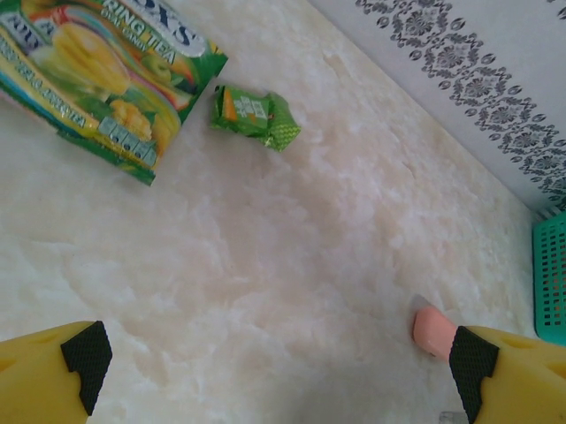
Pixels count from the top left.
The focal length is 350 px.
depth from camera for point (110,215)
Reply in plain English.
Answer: 235 mm from the camera.
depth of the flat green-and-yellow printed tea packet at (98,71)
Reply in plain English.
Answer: Roughly 227 mm from the viewpoint.
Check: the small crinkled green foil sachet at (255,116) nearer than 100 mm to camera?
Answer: No
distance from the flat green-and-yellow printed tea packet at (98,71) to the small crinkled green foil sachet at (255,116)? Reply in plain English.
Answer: 122 mm or so.
